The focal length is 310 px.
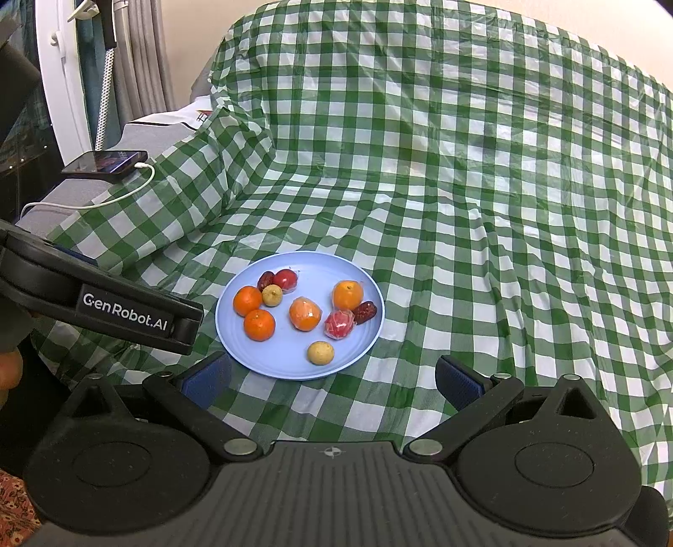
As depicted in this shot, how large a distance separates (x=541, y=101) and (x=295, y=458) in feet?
2.457

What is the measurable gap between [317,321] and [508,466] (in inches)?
12.50

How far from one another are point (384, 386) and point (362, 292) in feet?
0.394

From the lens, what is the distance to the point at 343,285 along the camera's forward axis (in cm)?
37.8

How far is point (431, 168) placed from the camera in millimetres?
607

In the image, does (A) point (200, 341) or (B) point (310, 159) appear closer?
(A) point (200, 341)

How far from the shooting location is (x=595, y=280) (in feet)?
1.381

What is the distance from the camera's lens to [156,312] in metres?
0.103

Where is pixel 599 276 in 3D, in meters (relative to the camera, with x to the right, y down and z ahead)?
(0.484, -0.009, 0.425)

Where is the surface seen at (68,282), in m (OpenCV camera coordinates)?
(-0.089, 0.000, 0.077)

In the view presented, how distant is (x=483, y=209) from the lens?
1.832ft

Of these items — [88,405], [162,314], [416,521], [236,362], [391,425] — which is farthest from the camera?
[236,362]

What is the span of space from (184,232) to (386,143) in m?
0.438

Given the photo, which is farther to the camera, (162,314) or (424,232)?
(424,232)

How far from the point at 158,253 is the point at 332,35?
574 mm

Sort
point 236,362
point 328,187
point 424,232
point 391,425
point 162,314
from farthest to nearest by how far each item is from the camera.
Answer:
point 328,187, point 424,232, point 236,362, point 391,425, point 162,314

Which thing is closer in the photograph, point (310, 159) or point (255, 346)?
point (255, 346)

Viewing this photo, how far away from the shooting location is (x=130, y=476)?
0.131 ft

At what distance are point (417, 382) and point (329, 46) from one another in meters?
0.671

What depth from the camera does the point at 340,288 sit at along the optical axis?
0.379 metres

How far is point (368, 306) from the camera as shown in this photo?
14.50 inches

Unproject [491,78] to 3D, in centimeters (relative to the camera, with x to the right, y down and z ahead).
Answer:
(32.8, -42.7, 49.9)

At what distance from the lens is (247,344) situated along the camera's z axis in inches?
13.71
